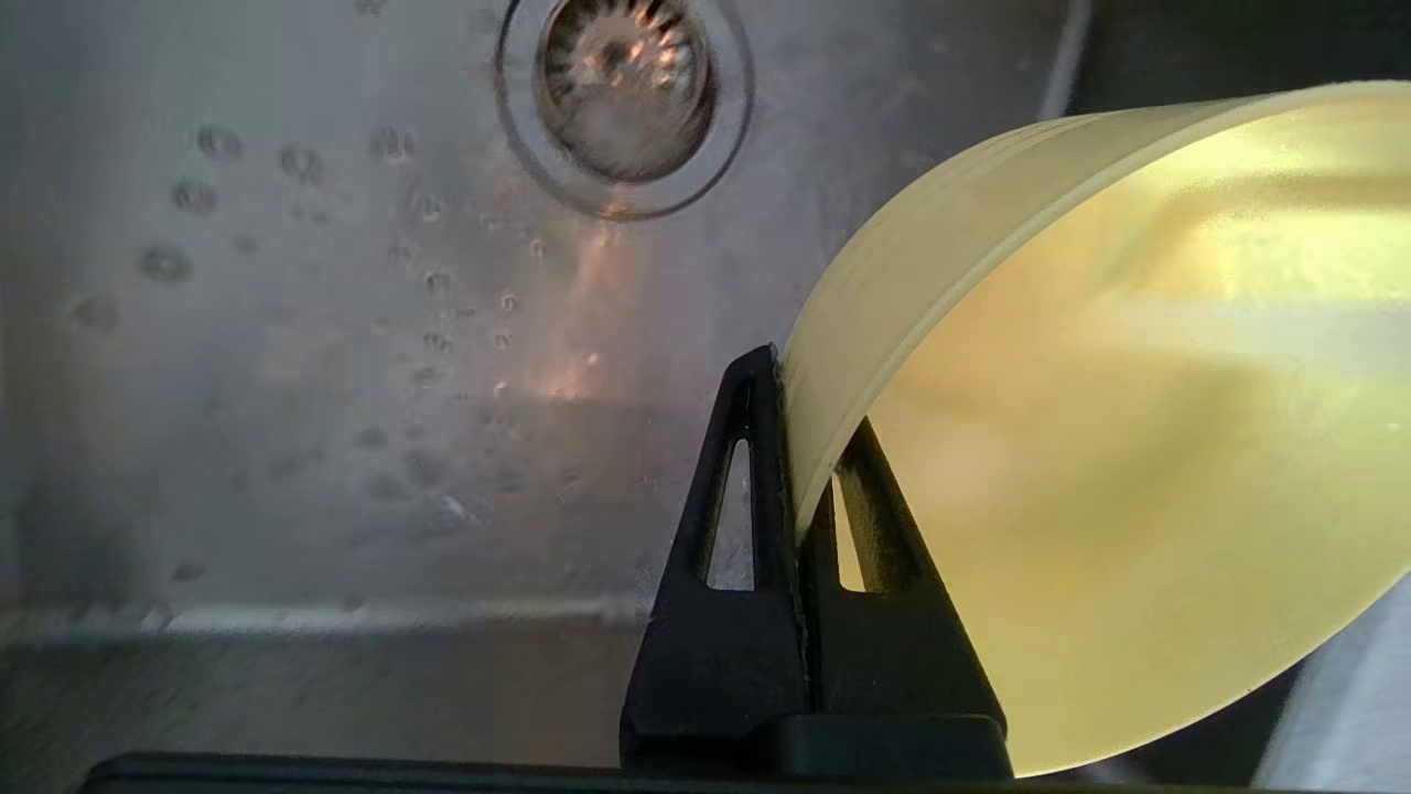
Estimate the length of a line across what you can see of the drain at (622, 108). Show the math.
Physical size ≈ 12.0 cm
Endpoints: (501, 108), (747, 108)
Size in pixels = 747 - 501 = 246 px
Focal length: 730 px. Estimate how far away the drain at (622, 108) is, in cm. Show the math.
Depth = focal length × physical size / size in pixels = 730 × 12.0 / 246 = 35.6 cm
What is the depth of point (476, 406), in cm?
35.5
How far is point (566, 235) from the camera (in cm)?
35.1
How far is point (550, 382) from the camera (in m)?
0.365
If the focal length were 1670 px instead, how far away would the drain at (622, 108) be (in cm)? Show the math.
Depth = focal length × physical size / size in pixels = 1670 × 12.0 / 246 = 81.5 cm
